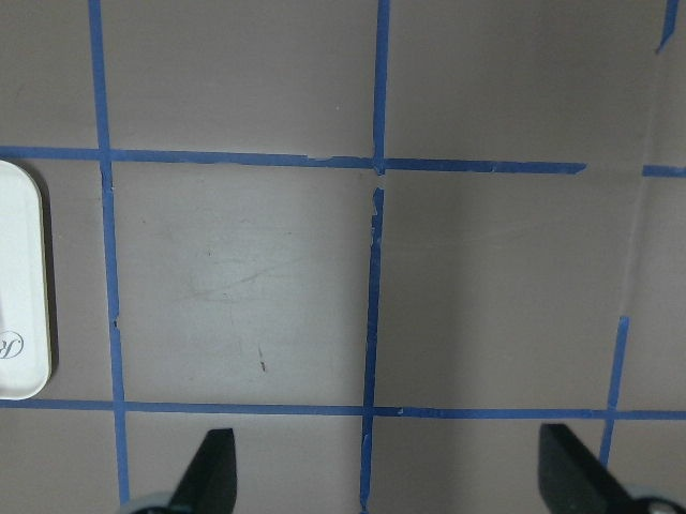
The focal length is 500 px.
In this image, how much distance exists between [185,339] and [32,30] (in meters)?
0.29

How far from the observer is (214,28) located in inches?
16.22

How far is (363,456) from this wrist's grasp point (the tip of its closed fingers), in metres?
0.36

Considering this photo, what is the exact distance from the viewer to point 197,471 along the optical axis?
12.0cm

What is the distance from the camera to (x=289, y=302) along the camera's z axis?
46.2 centimetres

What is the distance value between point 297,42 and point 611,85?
271 mm

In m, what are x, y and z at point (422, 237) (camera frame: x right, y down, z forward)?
(0.068, -0.017, 0.451)

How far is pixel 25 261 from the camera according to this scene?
449 millimetres

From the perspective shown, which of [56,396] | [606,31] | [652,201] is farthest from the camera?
[56,396]

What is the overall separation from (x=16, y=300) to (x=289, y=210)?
0.27 meters

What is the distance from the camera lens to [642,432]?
1.624 ft

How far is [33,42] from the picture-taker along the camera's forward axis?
412 millimetres

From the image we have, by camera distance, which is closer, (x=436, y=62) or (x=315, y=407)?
(x=436, y=62)

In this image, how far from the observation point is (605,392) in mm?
485

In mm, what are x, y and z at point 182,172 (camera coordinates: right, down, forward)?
(-145, -73, 436)

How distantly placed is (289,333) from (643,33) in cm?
40.5

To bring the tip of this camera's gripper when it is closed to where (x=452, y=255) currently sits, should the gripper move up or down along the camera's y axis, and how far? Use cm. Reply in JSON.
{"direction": "up", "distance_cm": 5.9}

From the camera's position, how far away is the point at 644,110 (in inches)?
16.94

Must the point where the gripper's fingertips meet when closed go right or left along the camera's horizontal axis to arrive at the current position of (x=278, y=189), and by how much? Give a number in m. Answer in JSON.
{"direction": "left", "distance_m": 0.074}

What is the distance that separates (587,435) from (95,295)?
1.626 ft

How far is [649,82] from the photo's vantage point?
42.5cm

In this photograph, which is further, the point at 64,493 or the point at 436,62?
the point at 64,493

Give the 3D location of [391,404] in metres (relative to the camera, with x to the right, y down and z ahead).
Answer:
(0.043, 0.145, 0.485)

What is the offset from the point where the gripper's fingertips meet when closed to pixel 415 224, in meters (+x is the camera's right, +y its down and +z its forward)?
(0.049, -0.087, 0.288)

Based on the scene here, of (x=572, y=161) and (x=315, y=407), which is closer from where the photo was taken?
(x=572, y=161)

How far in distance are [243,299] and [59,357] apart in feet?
0.61

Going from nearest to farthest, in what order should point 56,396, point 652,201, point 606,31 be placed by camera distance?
1. point 606,31
2. point 652,201
3. point 56,396
